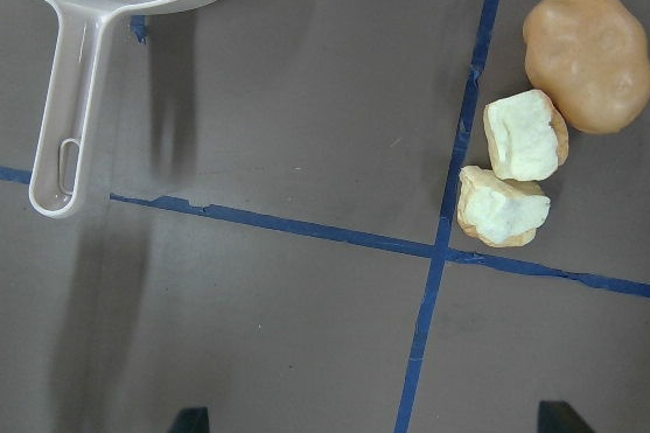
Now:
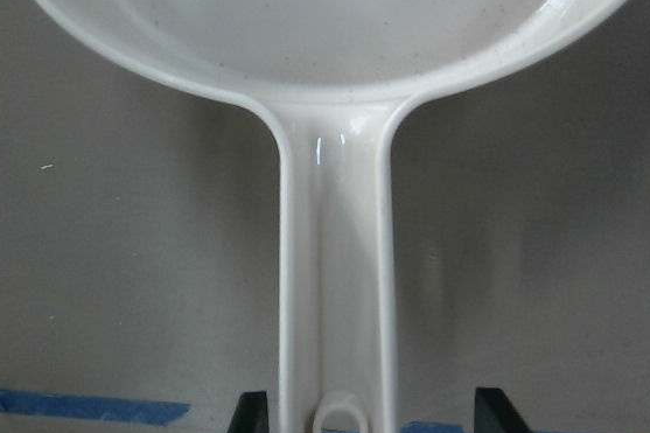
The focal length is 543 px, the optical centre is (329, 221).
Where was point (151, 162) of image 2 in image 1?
[32, 36]
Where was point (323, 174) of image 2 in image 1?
[85, 38]
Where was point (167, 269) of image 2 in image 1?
[37, 96]
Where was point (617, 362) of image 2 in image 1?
[271, 173]
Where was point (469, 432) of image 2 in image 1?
[192, 203]
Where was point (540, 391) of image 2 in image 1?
[230, 185]
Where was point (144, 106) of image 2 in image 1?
[30, 4]
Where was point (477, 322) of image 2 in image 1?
[200, 144]
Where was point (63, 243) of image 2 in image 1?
out of view
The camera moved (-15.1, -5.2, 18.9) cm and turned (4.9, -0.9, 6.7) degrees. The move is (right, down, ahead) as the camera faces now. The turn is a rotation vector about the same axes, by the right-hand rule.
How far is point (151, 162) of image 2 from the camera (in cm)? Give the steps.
Same point in image 1: (32, 36)
Lens distortion: small
Corrected for the turn = (32, 36) rotated by (-4.9, 0.9, -6.7) degrees = (33, 122)
Parallax in x = 33 - 151 = -118 px
Pixels from centre = 33 - 329 = -296 px
Depth = (focal length * move right - pixels from centre * move ahead) / parallax = (543 * (-15.1) - (-296) * 18.9) / (-118) = (-8199.3 - (-5594.4)) / (-118) = -2604.9 / (-118) = 22.1 cm
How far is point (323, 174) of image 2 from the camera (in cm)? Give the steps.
Same point in image 1: (85, 38)
Lens distortion: small
Corrected for the turn = (85, 38) rotated by (-4.9, 0.9, -6.7) degrees = (84, 117)
Parallax in x = 84 - 323 = -239 px
Pixels from centre = 84 - 329 = -245 px
Depth = (focal length * move right - pixels from centre * move ahead) / parallax = (543 * (-15.1) - (-245) * 18.9) / (-239) = (-8199.3 - (-4630.5)) / (-239) = -3568.8 / (-239) = 14.9 cm
